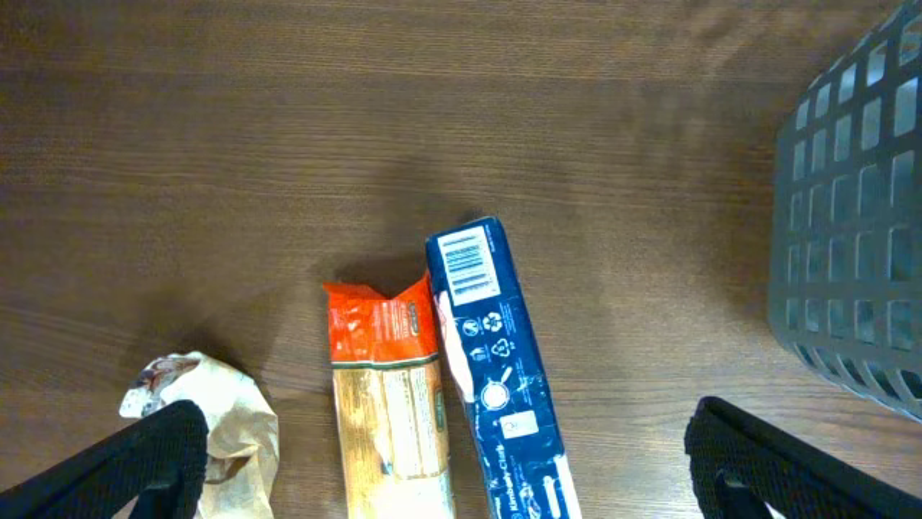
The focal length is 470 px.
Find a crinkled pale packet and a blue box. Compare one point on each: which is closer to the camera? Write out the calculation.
Crinkled pale packet: at (183, 376), depth ≈ 32.9 cm
Blue box: at (487, 336), depth ≈ 29.7 cm
Comparison: 29.7 < 32.9
Answer: blue box
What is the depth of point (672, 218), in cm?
37.0
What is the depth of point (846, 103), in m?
0.269
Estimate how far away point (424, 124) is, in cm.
38.8
